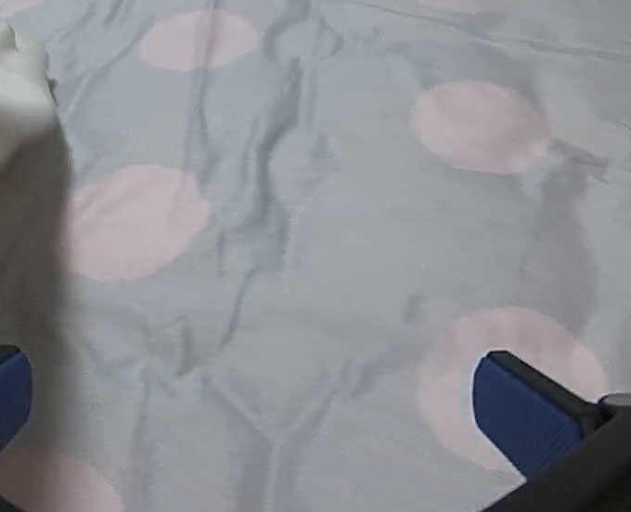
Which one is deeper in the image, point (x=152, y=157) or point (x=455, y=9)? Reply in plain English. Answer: Point (x=455, y=9), it's more distant.
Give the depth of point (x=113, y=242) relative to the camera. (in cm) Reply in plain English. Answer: I'd estimate 29.5 centimeters.
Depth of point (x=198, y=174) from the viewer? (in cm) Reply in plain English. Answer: 32.2 centimeters from the camera.
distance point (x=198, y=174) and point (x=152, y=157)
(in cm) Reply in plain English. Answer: Best guess: 2.8 centimeters.
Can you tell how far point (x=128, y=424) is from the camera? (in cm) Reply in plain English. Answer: 23.8 centimeters or so.
